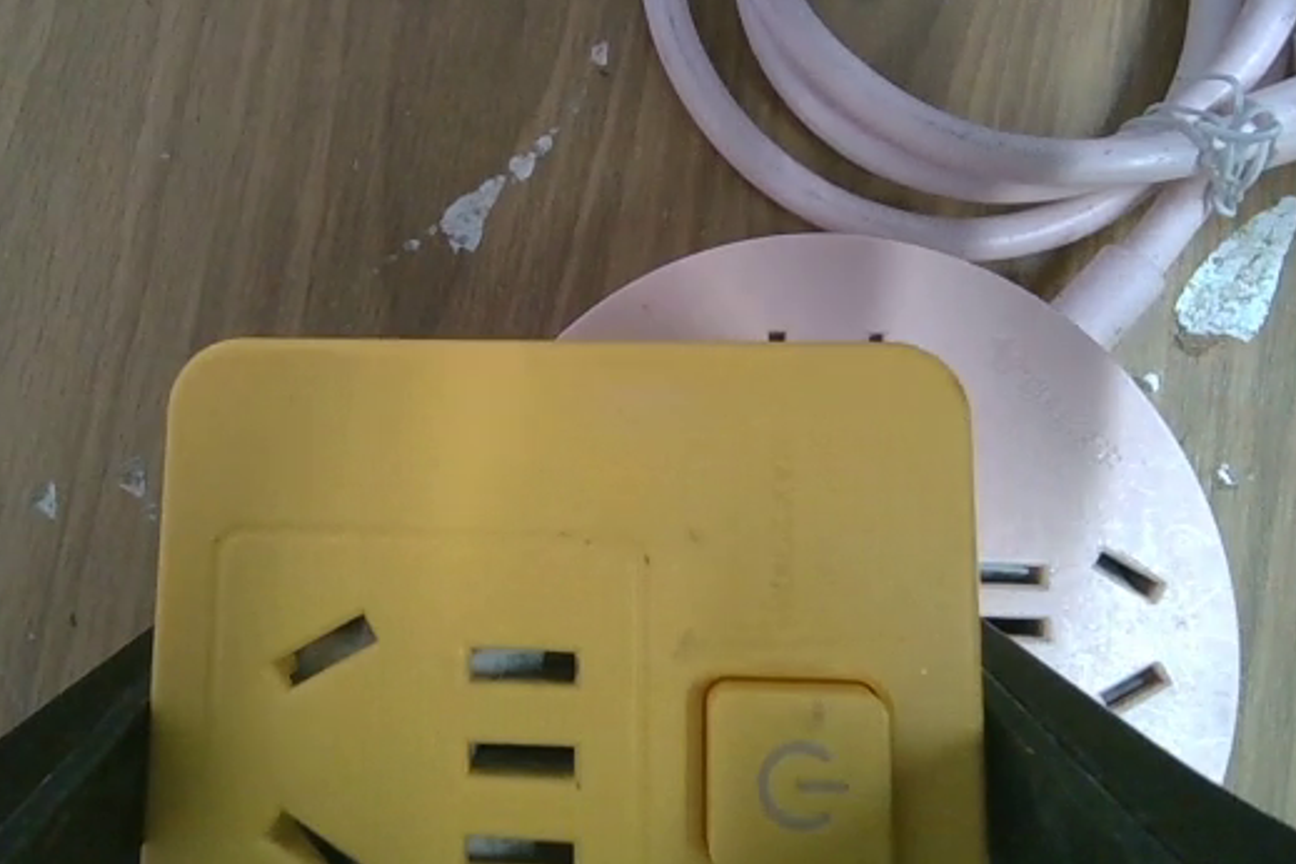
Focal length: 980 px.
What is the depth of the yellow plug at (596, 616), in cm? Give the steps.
Actual size ≈ 5.9 cm
Edge pixels: (156, 616), (977, 616)
Size in pixels = 977 - 156 = 821 px
Depth = focal length * actual size / size in pixels = 980 * 5.9 / 821 = 7.0 cm
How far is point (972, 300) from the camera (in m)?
0.129
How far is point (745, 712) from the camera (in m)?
0.067
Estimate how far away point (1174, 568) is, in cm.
12.2
